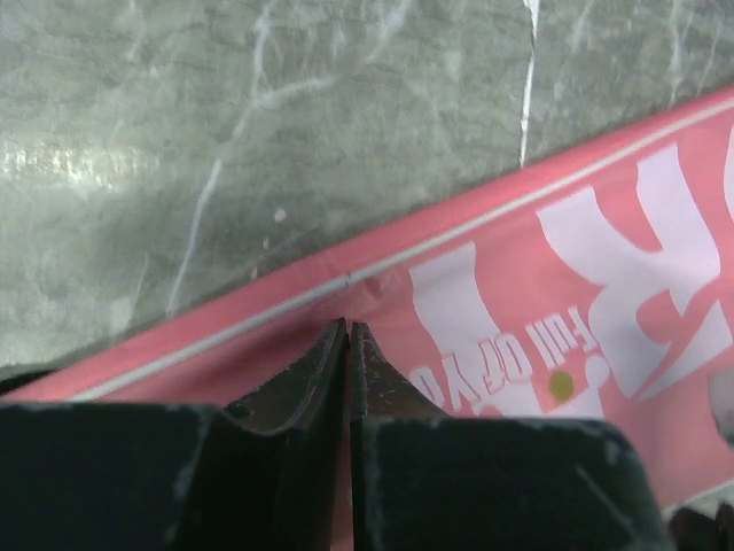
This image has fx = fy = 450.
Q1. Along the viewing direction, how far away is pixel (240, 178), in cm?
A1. 14.0 cm

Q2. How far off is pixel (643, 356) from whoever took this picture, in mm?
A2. 188 mm

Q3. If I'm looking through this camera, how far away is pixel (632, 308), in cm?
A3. 18.6 cm

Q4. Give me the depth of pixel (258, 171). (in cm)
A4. 14.2 cm

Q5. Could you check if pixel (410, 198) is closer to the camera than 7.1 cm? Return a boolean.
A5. false

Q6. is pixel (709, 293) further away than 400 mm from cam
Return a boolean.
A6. false

